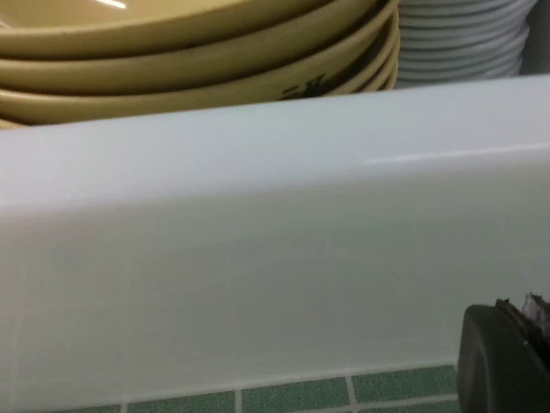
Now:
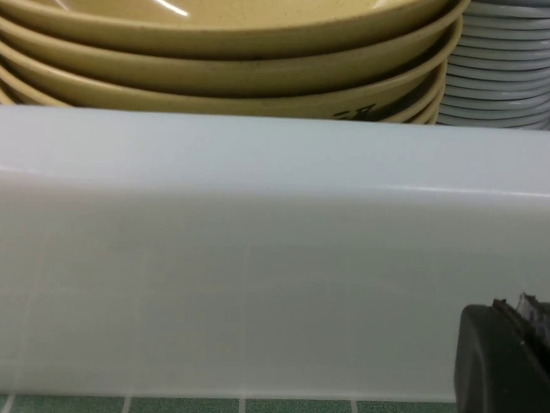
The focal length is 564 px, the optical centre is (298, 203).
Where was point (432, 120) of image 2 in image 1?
[391, 79]
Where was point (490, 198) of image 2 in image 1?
[431, 157]
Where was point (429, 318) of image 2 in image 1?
[402, 282]
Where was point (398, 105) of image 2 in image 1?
[351, 70]
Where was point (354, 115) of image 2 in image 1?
[305, 89]
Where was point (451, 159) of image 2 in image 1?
[388, 122]
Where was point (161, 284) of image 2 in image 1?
[125, 290]
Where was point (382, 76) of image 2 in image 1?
[326, 43]
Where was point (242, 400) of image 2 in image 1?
[238, 391]
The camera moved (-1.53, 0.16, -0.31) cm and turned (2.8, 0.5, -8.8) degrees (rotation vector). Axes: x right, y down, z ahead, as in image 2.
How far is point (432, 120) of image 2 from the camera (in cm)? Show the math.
Match in image 1: (391, 79)
Lens distortion: small
With the camera's turn undone = (391, 79) rotated by (-2.8, -0.5, 8.8) degrees = (401, 123)
Shift in x = 401 - 432 = -31 px
Pixels from centre = 401 - 298 = 103 px
Depth = (focal length * move right - pixels from centre * move ahead) / shift = (564 * (-1.53) - 103 * (-0.31)) / (-31) = (-862.92 - (-31.93)) / (-31) = -830.99 / (-31) = 26.8 cm
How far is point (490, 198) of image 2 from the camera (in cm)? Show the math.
Match in image 1: (431, 157)
Lens distortion: small
With the camera's turn undone = (431, 157) rotated by (-2.8, -0.5, 8.8) degrees = (429, 205)
Shift in x = 429 - 490 = -61 px
Pixels from centre = 429 - 298 = 131 px
Depth = (focal length * move right - pixels from centre * move ahead) / shift = (564 * (-1.53) - 131 * (-0.31)) / (-61) = (-862.92 - (-40.61)) / (-61) = -822.31 / (-61) = 13.5 cm
